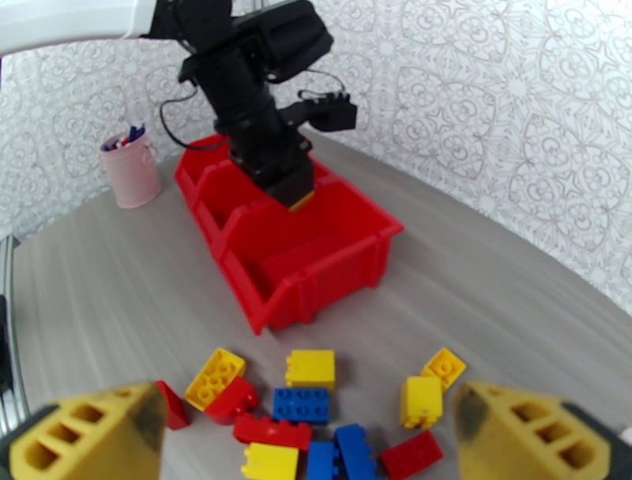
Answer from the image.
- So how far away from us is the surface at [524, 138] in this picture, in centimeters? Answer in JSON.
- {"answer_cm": 39}
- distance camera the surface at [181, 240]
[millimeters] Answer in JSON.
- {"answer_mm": 452}
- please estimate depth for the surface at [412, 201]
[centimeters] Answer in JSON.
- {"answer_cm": 51}
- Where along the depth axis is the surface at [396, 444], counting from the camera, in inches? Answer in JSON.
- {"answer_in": 10}
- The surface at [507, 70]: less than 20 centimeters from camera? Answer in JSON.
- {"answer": false}
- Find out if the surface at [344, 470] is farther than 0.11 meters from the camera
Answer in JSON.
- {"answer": true}
